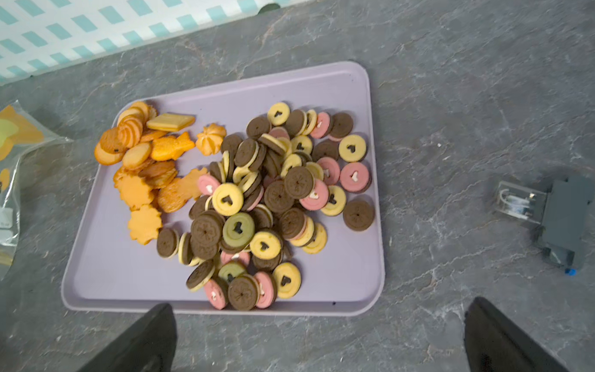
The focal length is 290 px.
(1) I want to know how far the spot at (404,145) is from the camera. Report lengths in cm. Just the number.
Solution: 31.3
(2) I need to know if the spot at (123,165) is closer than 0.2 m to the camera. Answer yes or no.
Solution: No
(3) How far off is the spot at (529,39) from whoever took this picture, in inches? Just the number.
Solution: 12.0
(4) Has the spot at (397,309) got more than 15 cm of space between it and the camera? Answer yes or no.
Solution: Yes
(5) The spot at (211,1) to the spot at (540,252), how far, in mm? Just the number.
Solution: 567
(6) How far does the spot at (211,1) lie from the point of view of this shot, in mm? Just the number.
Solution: 495
